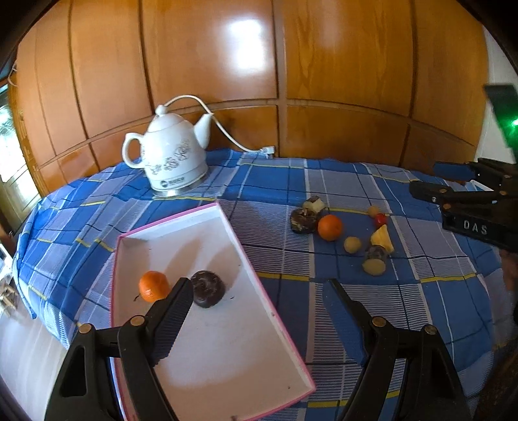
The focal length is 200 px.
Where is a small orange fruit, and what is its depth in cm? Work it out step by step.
Location: (330, 224)
Edges: (330, 214), (330, 241)
Size in the image = 241 − 214 = 27 px
Physical size ≈ 4.0 cm
Depth = focal length × physical size / size in the image = 200 × 4.0 / 27 = 29.6 cm
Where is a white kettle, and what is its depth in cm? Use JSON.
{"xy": [173, 145], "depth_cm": 35.6}
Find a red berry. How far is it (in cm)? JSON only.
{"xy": [380, 220], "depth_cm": 30.3}
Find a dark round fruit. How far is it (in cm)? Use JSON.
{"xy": [209, 287], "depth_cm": 21.3}
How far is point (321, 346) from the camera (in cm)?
17.7
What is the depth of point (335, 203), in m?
0.364
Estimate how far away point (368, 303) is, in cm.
20.9
